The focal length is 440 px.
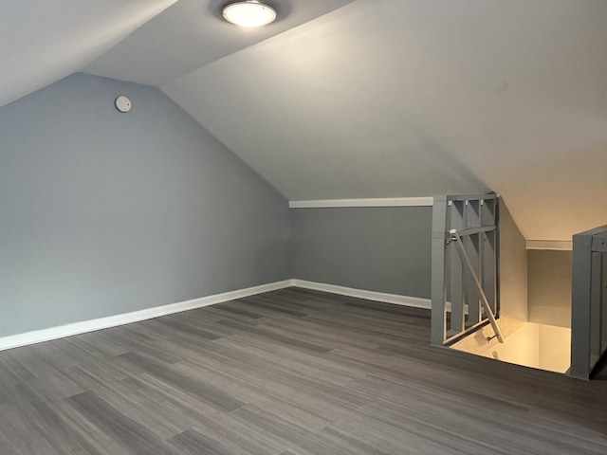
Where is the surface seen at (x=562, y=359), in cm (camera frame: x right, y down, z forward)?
(273, 139, 466)

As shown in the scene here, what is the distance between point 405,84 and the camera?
3.11m

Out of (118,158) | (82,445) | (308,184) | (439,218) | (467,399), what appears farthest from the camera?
(308,184)

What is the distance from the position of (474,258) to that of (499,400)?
1.70 metres

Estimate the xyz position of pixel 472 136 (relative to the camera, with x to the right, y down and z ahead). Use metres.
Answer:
(1.27, -0.68, 3.32)

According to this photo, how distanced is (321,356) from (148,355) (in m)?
1.26

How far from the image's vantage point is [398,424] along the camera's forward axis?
218 centimetres

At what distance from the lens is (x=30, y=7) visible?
132 centimetres

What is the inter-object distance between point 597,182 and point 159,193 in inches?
147

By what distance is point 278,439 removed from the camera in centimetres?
207

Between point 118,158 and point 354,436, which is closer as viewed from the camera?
point 354,436

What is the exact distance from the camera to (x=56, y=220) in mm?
3639

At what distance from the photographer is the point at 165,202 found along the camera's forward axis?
14.4ft

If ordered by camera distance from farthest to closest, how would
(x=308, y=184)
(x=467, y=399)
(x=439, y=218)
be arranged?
(x=308, y=184), (x=439, y=218), (x=467, y=399)

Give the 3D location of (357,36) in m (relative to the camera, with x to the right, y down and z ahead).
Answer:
(0.34, -1.23, 2.85)

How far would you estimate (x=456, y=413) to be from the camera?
227 centimetres

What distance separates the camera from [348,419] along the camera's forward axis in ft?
7.36

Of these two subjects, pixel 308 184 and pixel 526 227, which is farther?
pixel 308 184

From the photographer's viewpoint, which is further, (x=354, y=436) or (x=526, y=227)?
(x=526, y=227)

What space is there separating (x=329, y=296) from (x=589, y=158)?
2.93m

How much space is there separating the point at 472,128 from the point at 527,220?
1347 millimetres

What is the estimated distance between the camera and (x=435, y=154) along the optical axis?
371cm

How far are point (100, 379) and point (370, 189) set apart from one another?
3027 mm
